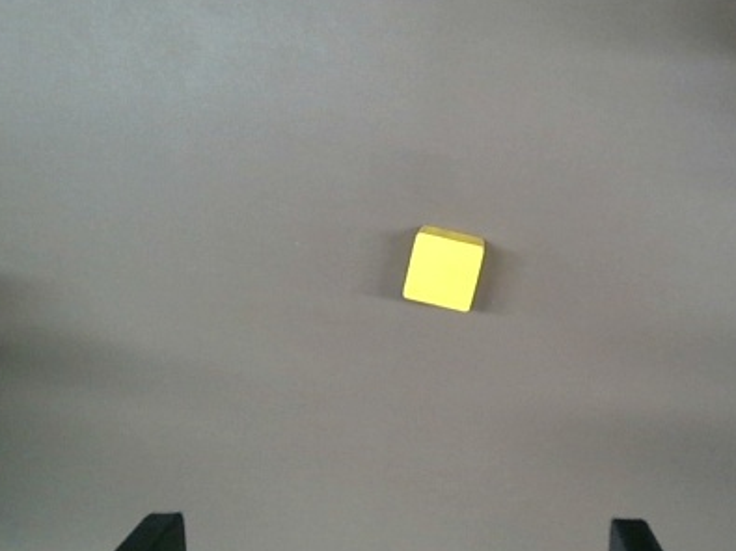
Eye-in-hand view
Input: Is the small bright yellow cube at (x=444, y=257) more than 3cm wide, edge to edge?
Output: yes
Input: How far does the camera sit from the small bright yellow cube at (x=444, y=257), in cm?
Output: Looks like 51.7cm.
